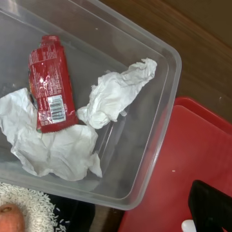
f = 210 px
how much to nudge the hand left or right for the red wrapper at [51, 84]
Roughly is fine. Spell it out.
forty-five millimetres to the left

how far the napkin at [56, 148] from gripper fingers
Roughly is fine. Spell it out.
one hundred seventy-three millimetres

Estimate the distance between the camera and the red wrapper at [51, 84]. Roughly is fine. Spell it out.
two hundred forty-nine millimetres

